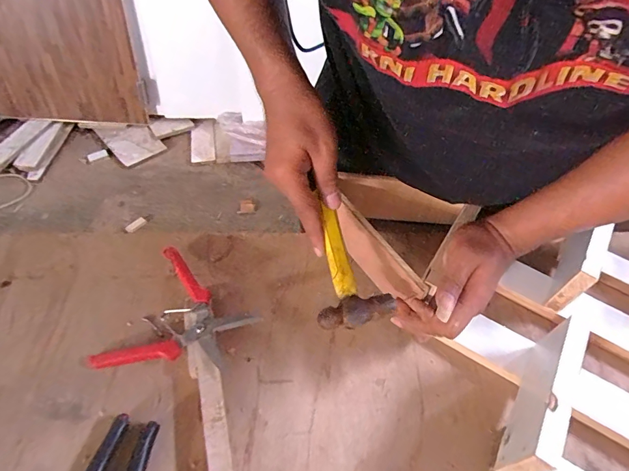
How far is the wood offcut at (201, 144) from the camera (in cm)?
170.9
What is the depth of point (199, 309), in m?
0.435
